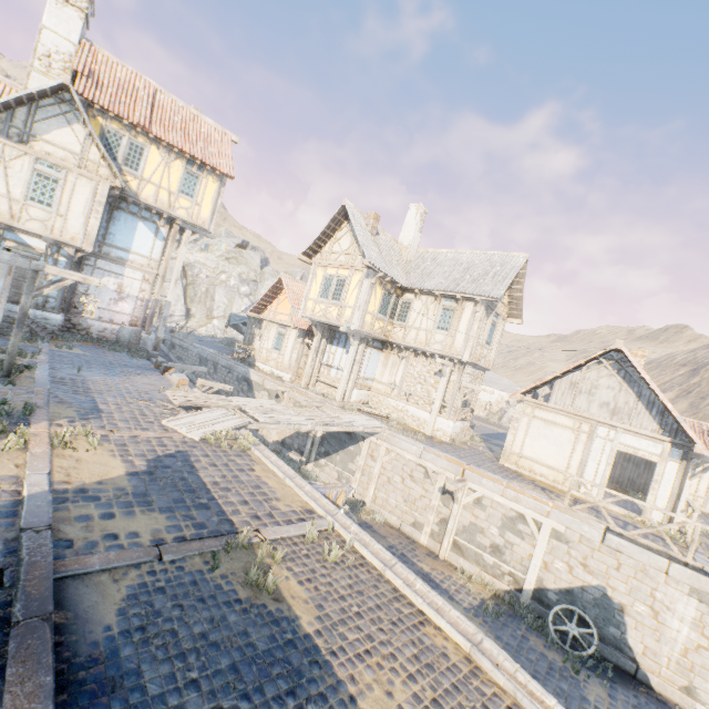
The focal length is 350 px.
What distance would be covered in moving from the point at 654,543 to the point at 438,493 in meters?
6.23

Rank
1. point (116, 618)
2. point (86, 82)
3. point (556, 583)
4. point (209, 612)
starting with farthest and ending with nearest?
1. point (86, 82)
2. point (556, 583)
3. point (209, 612)
4. point (116, 618)

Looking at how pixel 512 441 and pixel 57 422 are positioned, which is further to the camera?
pixel 512 441

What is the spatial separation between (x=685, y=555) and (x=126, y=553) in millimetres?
14068

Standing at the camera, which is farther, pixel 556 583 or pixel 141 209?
pixel 141 209

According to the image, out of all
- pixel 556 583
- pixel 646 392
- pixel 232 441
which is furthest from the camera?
pixel 646 392

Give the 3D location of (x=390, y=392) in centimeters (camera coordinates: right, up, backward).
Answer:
(199, -211, -1958)

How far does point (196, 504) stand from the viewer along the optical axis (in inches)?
225

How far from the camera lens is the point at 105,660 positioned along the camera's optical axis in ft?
9.95

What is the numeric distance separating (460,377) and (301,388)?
824 centimetres

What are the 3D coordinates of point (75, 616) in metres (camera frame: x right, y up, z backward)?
(-2.63, -2.47, -3.35)

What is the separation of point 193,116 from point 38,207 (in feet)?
30.1

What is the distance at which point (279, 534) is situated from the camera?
5531mm

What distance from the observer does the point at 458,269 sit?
1867cm

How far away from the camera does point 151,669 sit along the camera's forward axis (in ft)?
10.1

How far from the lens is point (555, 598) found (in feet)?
35.4

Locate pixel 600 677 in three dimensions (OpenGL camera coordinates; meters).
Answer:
(6.36, -8.33, -9.15)

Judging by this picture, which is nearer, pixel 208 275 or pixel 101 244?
pixel 101 244

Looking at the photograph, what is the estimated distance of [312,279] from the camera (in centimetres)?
1930

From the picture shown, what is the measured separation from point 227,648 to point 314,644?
0.90 meters

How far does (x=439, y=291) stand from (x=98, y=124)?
16797 mm

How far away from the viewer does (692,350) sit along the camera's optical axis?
78.2 meters

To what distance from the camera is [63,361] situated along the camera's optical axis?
11.9m
